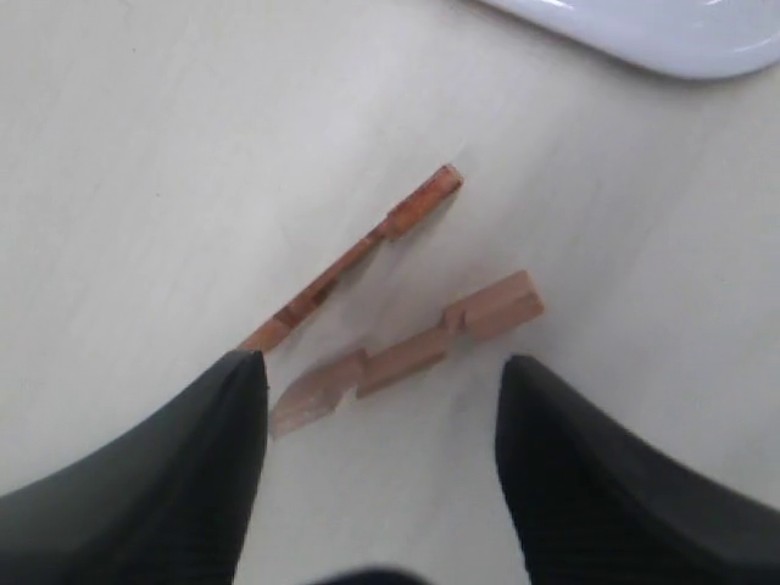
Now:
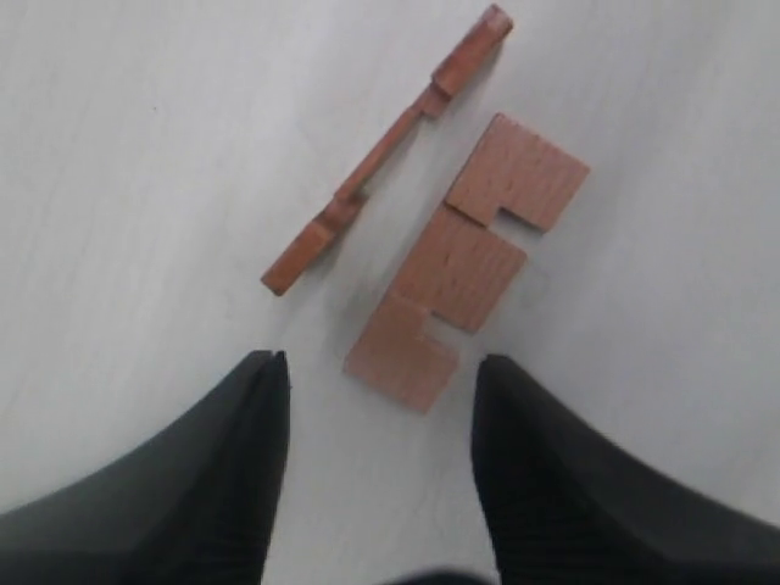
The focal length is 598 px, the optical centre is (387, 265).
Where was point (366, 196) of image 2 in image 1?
[326, 297]
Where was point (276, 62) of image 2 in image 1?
[266, 171]
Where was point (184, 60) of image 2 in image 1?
[189, 157]
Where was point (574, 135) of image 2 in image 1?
[515, 269]
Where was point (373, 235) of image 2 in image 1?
[332, 328]
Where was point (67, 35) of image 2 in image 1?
[92, 123]
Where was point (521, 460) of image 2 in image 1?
on the gripper
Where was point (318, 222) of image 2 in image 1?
[279, 319]
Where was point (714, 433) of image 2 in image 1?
hidden
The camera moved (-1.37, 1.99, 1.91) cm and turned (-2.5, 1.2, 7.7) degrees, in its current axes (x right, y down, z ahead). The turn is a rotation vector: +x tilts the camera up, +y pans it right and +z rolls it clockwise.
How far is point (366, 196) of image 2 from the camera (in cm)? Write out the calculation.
Same point in image 1: (326, 297)
Lens distortion: small
Without the rotation = (326, 297) rotated by (2.5, -1.2, -7.7) degrees = (317, 280)
Disparity in y = 280 - 196 = 84 px
Pixels from centre = 280 - 265 = 15 px
Depth = (focal length * move down - pixels from centre * move ahead) / disparity = (598 * 1.99 - 15 * 1.91) / 84 = (1190.02 - 28.65) / 84 = 1161.37 / 84 = 13.8 cm
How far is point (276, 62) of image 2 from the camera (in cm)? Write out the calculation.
Same point in image 1: (266, 171)
Lens distortion: small
Without the rotation = (266, 171) rotated by (2.5, -1.2, -7.7) degrees = (239, 162)
Disparity in y = 162 - 62 = 100 px
Pixels from centre = 162 - 265 = -103 px
Depth = (focal length * move down - pixels from centre * move ahead) / disparity = (598 * 1.99 - (-103) * 1.91) / 100 = (1190.02 - (-196.73)) / 100 = 1386.75 / 100 = 13.9 cm
